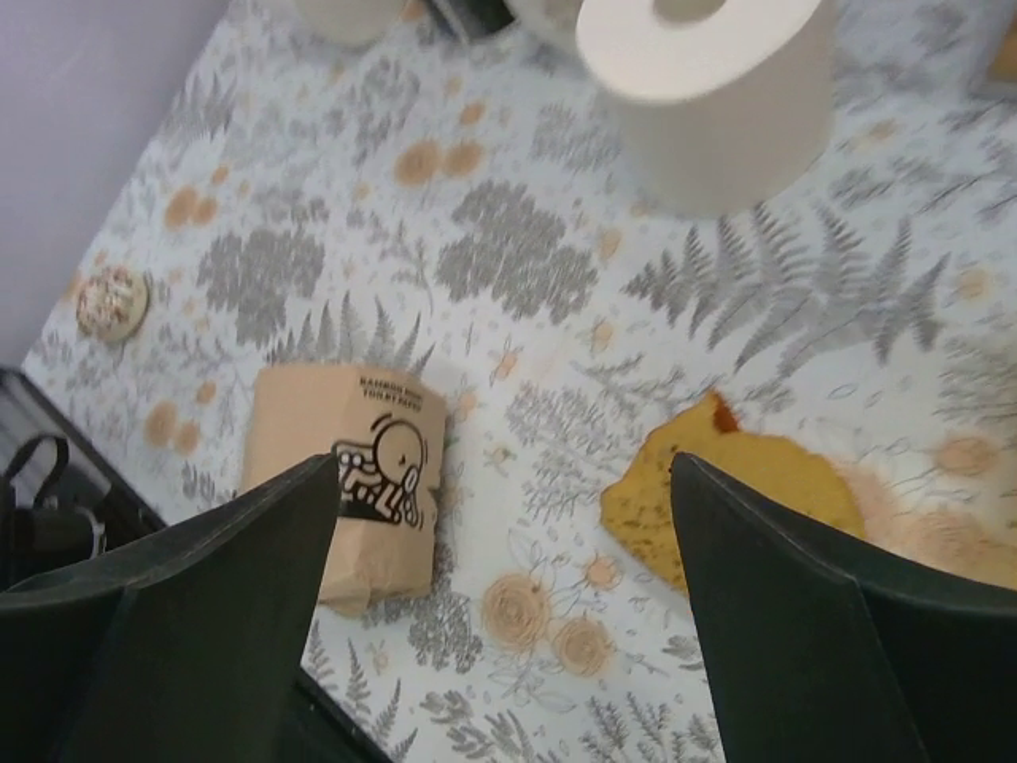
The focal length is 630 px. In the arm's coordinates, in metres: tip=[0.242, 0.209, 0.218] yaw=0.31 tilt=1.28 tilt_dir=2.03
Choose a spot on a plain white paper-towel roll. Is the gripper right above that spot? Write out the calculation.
Plain white paper-towel roll: at (719, 86)
Spot straight below the gripper: (666, 548)
Offset right in the image ≈ 0.057 m
Offset up in the image ≈ 0.176 m
Image right, in the arm's axes = (cos(yaw), sin(yaw)) = (cos(0.31), sin(0.31)) = (0.952, 0.305)
Image up, in the arm's axes = (-sin(yaw), cos(yaw)) = (-0.305, 0.952)
Move = offset right * image right + offset up * image up = 0.057 * (0.952, 0.305) + 0.176 * (-0.305, 0.952) = (0.001, 0.185) m
Goal = tip + move = (0.242, 0.209) + (0.001, 0.185) = (0.243, 0.394) m
Distance to move = sqrt(0.001^2 + 0.185^2) = 0.185 m
Lined up (within 0.02 m)? 0.185 >= 0.02, so no
